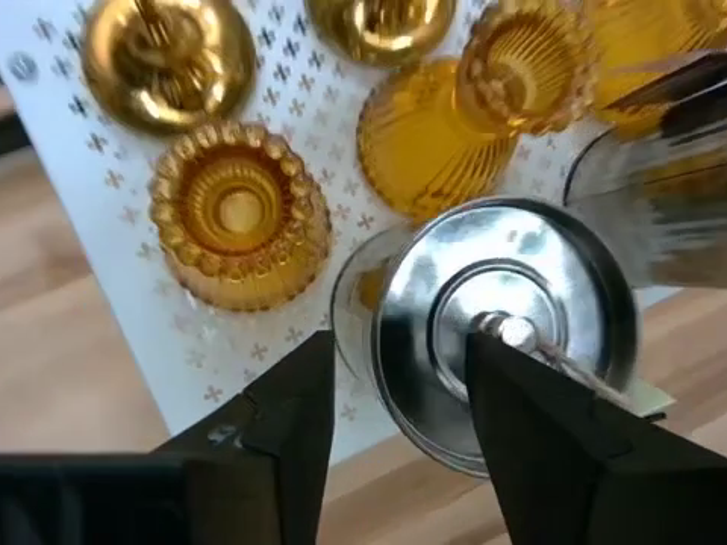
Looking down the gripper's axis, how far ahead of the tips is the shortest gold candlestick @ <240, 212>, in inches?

~2.7 in.

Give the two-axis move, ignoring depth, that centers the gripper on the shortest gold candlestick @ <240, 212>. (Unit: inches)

2.0 in left and 0.7 in up.

